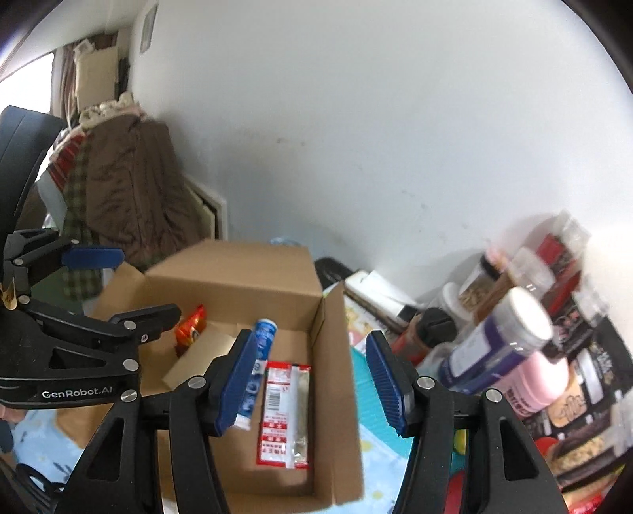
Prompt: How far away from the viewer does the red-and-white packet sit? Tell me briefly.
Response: 0.247 m or so.

